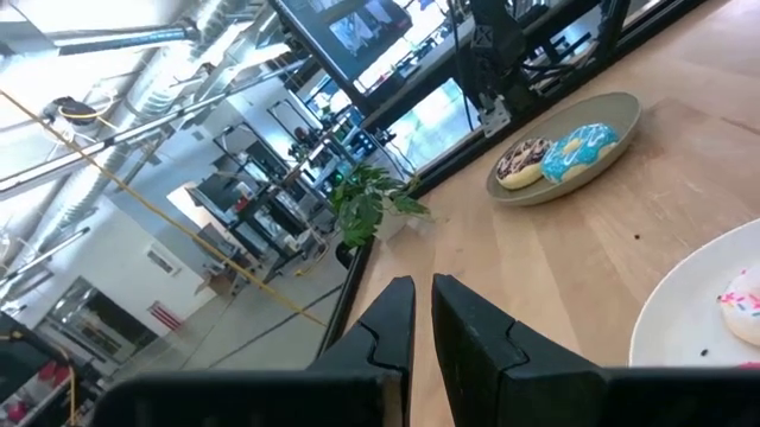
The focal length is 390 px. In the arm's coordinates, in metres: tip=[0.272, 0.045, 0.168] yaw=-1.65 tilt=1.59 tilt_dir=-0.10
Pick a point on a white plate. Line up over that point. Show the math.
White plate: pixel (679, 327)
Spot straight below the gripper: below the picture
Error right in the picture ≈ 0.074 m
Error up in the picture ≈ 0.094 m
Picture right, in the arm's axes = (cos(yaw), sin(yaw)) = (cos(-1.65), sin(-1.65)) = (-0.079, -0.997)
Picture up, in the arm's axes = (-sin(yaw), cos(yaw)) = (0.997, -0.079)
Move = error right × picture right + error up × picture up = 0.074 × (-0.079, -0.997) + 0.094 × (0.997, -0.079) = (0.088, -0.081) m
New position = tip + move = (0.272, 0.045) + (0.088, -0.081) = (0.360, -0.036) m
Distance to move = √(0.088² + (-0.081)²) = 0.120 m
Lined up already (within 0.02 m)? 0.120 ≥ 0.02, so no
